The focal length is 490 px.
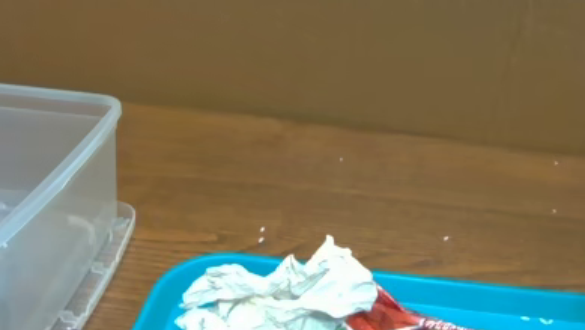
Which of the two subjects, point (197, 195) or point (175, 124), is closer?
point (197, 195)

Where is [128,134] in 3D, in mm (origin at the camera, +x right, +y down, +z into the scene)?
(-178, -32, 550)

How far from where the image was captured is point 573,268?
397 mm

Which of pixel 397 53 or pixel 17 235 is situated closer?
pixel 17 235

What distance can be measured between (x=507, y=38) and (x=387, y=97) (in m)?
0.15

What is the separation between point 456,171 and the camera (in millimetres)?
538

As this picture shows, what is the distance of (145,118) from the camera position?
589mm

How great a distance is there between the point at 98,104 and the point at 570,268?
39.8 cm

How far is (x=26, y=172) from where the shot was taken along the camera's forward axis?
15.64 inches

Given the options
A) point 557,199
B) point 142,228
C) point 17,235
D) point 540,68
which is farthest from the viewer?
point 540,68

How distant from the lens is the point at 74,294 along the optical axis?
32.5cm

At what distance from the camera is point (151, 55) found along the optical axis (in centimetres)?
60.7

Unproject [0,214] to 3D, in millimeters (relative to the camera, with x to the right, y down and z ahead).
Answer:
(-231, 40, 403)

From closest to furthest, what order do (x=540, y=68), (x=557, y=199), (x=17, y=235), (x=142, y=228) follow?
(x=17, y=235)
(x=142, y=228)
(x=557, y=199)
(x=540, y=68)

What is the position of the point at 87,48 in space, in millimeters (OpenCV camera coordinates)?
(-245, -139, 613)

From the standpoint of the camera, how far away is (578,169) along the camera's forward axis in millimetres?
569

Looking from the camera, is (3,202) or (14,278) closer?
(14,278)

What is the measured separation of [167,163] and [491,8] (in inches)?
15.34

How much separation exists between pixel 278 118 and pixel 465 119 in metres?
0.23

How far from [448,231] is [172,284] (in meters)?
0.24

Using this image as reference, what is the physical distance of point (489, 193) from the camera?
49.8 centimetres

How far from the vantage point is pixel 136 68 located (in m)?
0.62

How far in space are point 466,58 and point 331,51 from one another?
0.16 m
